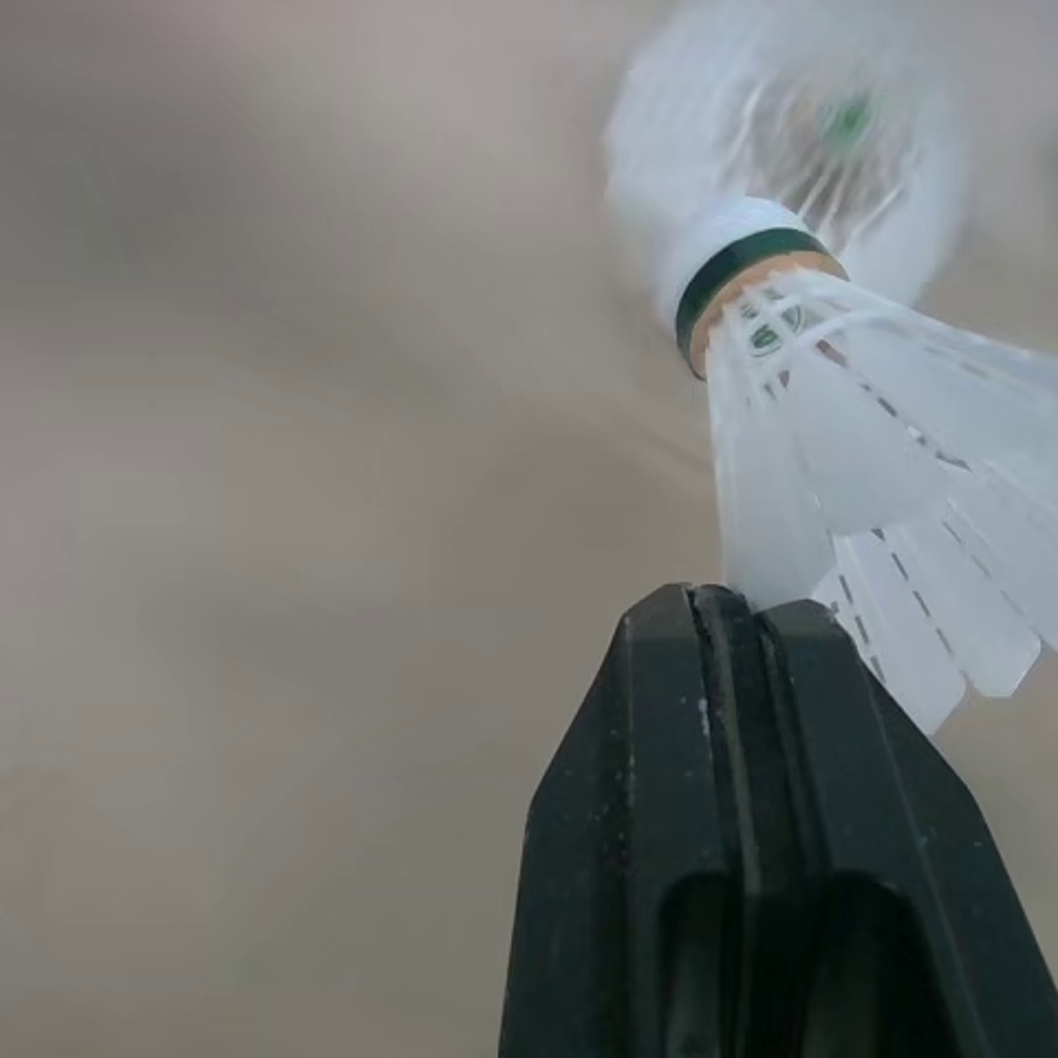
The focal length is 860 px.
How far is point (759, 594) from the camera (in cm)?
9.9
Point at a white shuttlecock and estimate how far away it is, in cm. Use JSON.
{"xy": [812, 109], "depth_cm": 16.9}
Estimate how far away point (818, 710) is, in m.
0.067
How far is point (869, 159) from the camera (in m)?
0.170
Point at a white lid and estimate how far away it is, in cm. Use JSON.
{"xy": [739, 219], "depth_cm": 12.6}
